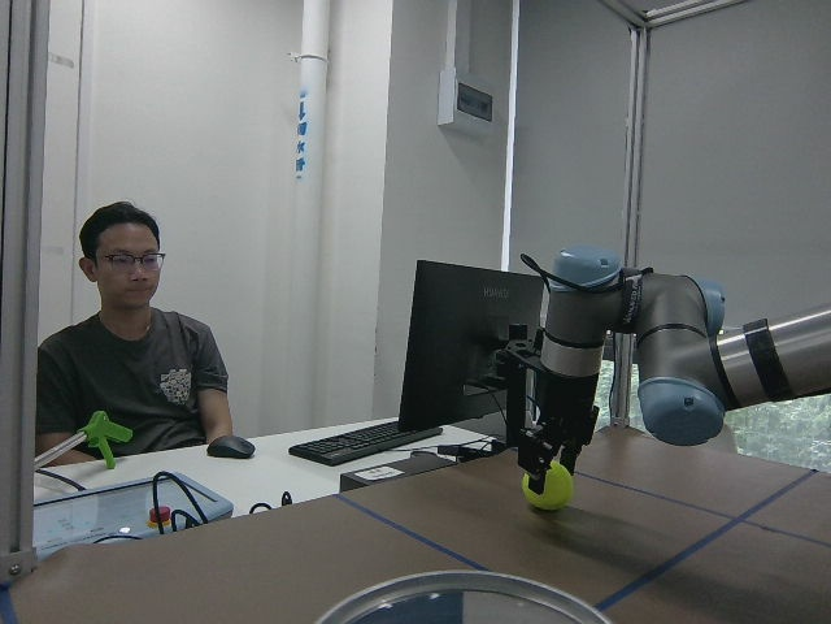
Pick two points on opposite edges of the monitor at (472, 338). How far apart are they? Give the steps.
True span ≈ 31.7 cm
Edges: (463, 421), (481, 268)
Span in pixels = √((481 - 463)² + (421 - 268)²) = 154 px
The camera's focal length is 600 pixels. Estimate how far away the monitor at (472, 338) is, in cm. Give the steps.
Depth = focal length × true span / span in pixels = 600 × 31.7 / 154 = 123.5 cm
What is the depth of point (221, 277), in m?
2.72
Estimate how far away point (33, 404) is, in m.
0.57
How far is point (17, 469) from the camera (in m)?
0.56
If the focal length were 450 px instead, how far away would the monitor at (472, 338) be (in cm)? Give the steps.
Depth = focal length × true span / span in pixels = 450 × 31.7 / 154 = 92.6 cm
